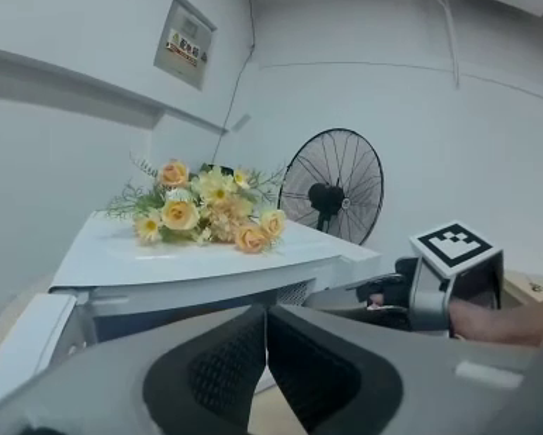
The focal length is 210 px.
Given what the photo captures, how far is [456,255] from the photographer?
0.490 ft

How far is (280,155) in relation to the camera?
5.639 ft

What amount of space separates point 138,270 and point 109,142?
1.253 meters

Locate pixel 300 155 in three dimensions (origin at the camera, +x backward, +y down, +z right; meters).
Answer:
(-1.107, -0.333, 0.156)

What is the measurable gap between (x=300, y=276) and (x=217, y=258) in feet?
0.386

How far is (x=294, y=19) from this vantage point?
150.8 centimetres

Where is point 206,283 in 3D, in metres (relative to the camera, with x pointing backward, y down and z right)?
(-0.200, 0.066, -0.064)

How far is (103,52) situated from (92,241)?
3.692ft

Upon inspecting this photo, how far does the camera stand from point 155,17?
83.4 centimetres

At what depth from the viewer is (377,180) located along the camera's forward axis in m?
1.136

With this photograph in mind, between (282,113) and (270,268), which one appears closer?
(270,268)

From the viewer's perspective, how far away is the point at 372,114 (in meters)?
1.428

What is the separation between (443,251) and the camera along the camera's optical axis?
15.9cm

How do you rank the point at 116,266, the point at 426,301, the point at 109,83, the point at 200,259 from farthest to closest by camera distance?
the point at 109,83
the point at 200,259
the point at 116,266
the point at 426,301

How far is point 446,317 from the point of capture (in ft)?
0.415

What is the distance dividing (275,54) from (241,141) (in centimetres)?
88.5

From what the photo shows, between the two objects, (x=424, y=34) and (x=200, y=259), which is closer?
(x=200, y=259)

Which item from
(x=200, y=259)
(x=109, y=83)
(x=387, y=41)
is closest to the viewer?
(x=200, y=259)

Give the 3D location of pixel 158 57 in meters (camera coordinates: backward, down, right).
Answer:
(-0.983, -0.961, -0.681)

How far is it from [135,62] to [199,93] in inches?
21.48

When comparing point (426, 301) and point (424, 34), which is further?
point (424, 34)

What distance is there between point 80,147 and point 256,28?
6.273 ft

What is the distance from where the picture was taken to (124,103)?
1002 millimetres
